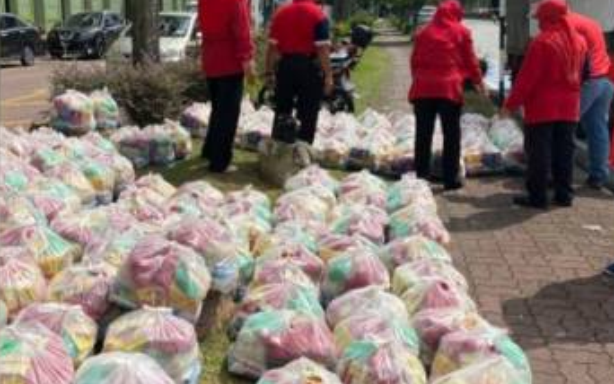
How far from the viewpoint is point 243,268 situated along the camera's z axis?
4.46 metres

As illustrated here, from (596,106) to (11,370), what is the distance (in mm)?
5854

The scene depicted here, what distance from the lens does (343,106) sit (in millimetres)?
11983

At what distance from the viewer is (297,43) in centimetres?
769

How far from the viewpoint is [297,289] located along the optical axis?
4.03m

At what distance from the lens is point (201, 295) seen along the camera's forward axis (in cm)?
388

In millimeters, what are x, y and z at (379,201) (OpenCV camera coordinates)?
(490, 67, 6117)

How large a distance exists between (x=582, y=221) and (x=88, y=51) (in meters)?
21.4

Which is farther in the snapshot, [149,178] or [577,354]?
[149,178]

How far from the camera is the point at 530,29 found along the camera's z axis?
15153 mm

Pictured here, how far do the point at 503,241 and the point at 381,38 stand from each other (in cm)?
4324

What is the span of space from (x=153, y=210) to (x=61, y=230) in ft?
2.00

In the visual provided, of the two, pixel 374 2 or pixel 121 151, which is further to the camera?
pixel 374 2

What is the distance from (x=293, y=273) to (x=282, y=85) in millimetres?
3735

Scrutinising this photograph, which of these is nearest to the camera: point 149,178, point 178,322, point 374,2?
point 178,322

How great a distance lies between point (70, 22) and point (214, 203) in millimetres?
23115

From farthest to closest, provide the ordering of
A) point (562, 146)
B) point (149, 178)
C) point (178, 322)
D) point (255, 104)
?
point (255, 104) > point (562, 146) > point (149, 178) > point (178, 322)

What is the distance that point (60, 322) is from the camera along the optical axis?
11.7ft

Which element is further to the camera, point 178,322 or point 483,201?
point 483,201

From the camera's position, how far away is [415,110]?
25.4 feet

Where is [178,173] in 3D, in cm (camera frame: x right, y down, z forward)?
(-108, -16, 770)

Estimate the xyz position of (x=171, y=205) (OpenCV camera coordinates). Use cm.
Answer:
(-81, 8, 546)

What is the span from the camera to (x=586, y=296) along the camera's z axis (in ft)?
16.9
